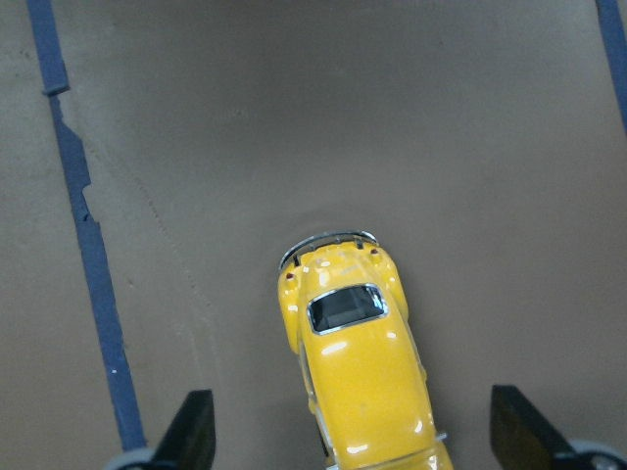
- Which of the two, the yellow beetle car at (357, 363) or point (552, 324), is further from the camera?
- Point (552, 324)
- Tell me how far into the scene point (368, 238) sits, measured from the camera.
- About 192 mm
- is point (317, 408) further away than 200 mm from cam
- No
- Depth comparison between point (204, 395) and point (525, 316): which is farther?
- Point (525, 316)
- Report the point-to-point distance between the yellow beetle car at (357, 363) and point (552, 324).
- About 96 mm
